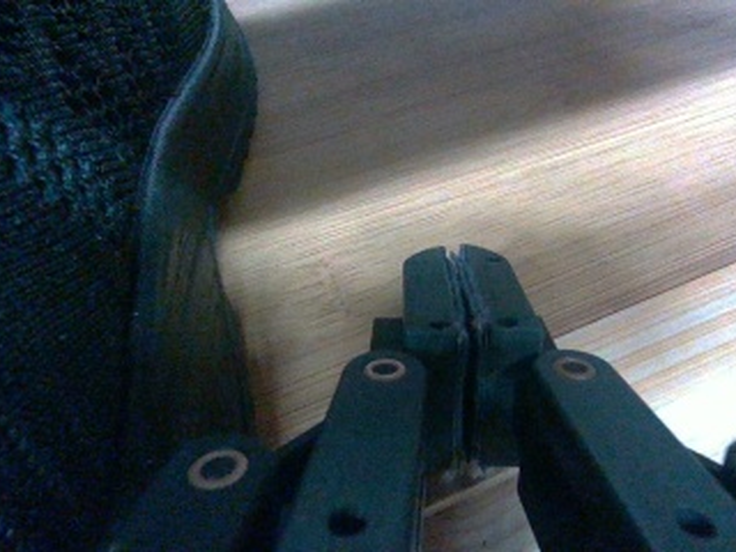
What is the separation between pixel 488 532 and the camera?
90 millimetres

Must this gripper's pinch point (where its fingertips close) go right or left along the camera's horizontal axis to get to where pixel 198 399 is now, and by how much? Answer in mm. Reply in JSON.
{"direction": "left", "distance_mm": 46}

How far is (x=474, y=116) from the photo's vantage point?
0.149 metres

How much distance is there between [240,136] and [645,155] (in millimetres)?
116

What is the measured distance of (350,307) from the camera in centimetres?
11.8

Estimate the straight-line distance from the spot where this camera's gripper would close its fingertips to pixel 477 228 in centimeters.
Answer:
2.7

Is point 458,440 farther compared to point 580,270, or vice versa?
point 580,270

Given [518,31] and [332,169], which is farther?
[518,31]

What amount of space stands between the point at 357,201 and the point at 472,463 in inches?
3.02

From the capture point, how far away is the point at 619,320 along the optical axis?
0.360 feet

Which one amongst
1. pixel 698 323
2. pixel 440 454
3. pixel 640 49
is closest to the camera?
pixel 440 454

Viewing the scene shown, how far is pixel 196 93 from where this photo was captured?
0.106 m

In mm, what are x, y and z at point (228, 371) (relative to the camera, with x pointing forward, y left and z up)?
(97, 26, -18)

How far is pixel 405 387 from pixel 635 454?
29 mm

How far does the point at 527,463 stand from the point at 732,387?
0.201 feet

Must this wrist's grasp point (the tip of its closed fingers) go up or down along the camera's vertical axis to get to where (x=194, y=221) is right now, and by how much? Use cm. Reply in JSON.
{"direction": "up", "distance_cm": 1.8}

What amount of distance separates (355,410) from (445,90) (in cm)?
12.3

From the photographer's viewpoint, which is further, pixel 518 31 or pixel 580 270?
pixel 518 31

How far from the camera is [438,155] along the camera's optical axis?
0.142 metres

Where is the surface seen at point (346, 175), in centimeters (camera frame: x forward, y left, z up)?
(14.1, 0.6, 2.8)

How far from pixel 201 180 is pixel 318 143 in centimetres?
4.9

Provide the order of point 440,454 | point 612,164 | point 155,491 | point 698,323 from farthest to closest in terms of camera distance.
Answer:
point 612,164 > point 698,323 > point 440,454 > point 155,491

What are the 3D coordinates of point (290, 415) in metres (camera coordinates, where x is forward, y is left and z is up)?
(0.102, 0.015, -0.028)

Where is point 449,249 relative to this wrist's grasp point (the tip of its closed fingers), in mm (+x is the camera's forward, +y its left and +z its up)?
(11, -2, 14)

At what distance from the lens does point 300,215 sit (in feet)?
0.442

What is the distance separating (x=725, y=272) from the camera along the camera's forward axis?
11.3 centimetres

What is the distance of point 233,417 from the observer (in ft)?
0.294
